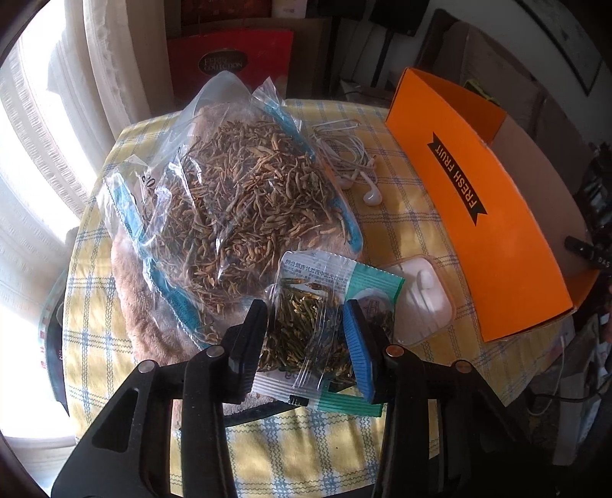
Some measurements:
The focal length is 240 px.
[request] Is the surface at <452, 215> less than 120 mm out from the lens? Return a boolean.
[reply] false
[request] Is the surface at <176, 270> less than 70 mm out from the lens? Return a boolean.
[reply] false
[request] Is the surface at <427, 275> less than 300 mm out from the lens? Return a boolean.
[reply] true
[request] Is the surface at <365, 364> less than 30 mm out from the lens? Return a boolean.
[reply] false
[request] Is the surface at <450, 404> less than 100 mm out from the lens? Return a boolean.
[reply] true
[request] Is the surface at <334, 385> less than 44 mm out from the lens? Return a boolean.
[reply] false
